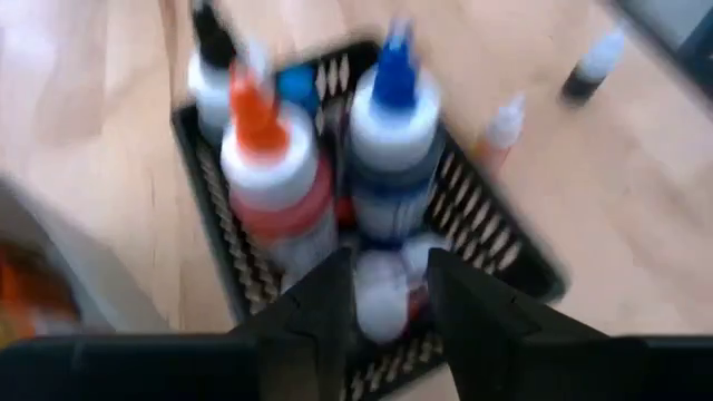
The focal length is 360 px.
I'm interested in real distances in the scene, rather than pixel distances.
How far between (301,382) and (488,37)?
0.283 meters

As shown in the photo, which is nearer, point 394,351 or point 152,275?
point 394,351

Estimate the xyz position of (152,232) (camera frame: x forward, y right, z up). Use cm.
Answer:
(20.3, -11.7, -1.6)

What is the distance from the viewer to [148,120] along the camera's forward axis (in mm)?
241

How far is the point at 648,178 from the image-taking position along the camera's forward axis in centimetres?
20.8

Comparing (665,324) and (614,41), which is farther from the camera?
(614,41)

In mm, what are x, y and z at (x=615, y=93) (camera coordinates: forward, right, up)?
(239, 171, 74)

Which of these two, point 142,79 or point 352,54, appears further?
point 142,79

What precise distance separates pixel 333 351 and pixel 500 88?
0.736 ft

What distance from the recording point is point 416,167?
12.0 centimetres

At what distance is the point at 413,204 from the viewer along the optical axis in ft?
0.454

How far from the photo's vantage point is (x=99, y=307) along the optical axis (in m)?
0.181

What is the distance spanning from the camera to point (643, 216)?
0.647 feet

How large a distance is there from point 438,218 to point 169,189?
0.158 metres

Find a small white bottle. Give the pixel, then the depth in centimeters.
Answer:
(373, 318), 15.3 centimeters

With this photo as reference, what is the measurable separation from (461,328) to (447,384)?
0.329 ft

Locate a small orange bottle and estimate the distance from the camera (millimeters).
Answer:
[501, 129], 182 millimeters

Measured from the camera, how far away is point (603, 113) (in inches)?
9.10

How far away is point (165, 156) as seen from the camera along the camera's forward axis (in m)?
0.227
